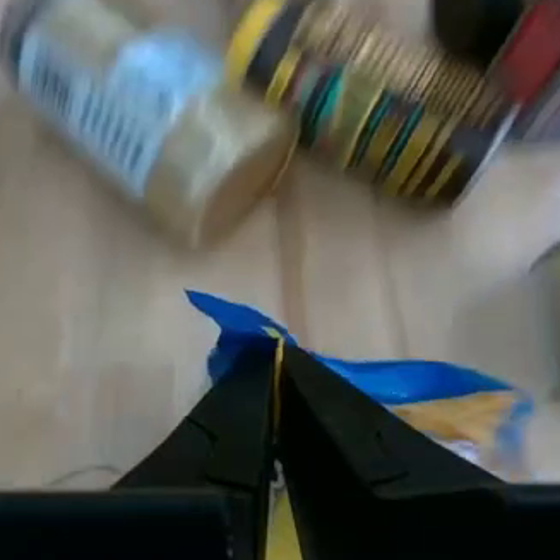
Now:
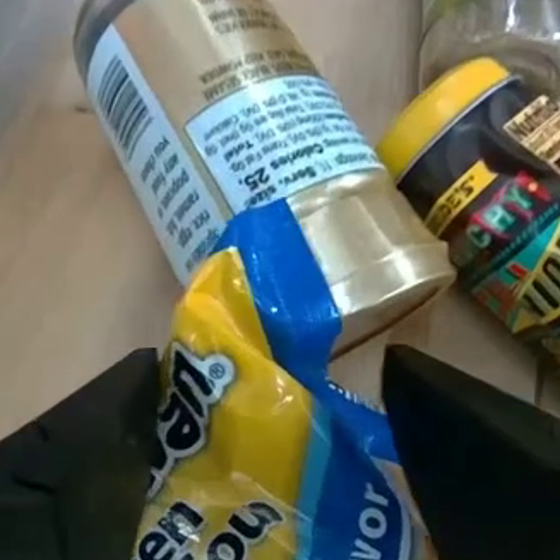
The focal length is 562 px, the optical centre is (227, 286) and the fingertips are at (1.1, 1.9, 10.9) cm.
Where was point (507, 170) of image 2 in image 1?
[305, 54]
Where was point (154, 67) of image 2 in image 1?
[75, 45]
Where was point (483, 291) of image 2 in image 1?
[315, 139]
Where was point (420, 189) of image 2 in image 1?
[261, 72]
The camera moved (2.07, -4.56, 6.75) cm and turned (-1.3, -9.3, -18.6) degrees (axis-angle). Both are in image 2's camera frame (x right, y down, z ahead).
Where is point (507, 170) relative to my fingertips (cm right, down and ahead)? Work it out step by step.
In image 1: (305, 54)
Lens distortion: small
Corrected for the turn = (305, 54) rotated by (1.3, 9.3, 18.6) degrees = (478, 82)
Parallax in y = 82 - 170 = -88 px
Pixels from centre = 82 - 286 = -204 px
Depth = (focal length * move down - pixels from centre * move ahead) / parallax = (562 * (-4.56) - (-204) * 6.75) / (-88) = (-2562.72 - (-1377)) / (-88) = -1185.72 / (-88) = 13.5 cm
Right of the camera = (x - centre x) * depth / focal length = (507 - 227) * 13.5 / 562 = 6.7 cm
Down from the camera = (y - centre y) * depth / focal length = (170 - 286) * 13.5 / 562 = -2.8 cm
From the fingertips = (right, down, depth) - fingertips = (6.7, -2.8, 13.5) - (1.1, 1.9, 10.9) = (5.6, -4.7, 2.6) cm
If I closed now, would that point be between the fingertips? no
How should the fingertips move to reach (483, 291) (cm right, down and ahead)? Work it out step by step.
In image 1: (315, 139)
Lens distortion: small
Corrected for the turn = (315, 139) rotated by (1.3, 9.3, 18.6) degrees = (459, 171)
Parallax in y = 171 - 291 = -120 px
Pixels from centre = 171 - 286 = -115 px
Depth = (focal length * move down - pixels from centre * move ahead) / parallax = (562 * (-4.56) - (-115) * 6.75) / (-120) = (-2562.72 - (-776.25)) / (-120) = -1786.47 / (-120) = 14.9 cm
Right of the camera = (x - centre x) * depth / focal length = (483 - 227) * 14.9 / 562 = 6.8 cm
Down from the camera = (y - centre y) * depth / focal length = (291 - 286) * 14.9 / 562 = 0.1 cm
From the fingertips = (right, down, depth) - fingertips = (6.8, 0.1, 14.9) - (1.1, 1.9, 10.9) = (5.7, -1.8, 4.0) cm
If I closed now, would that point be between the fingertips? no
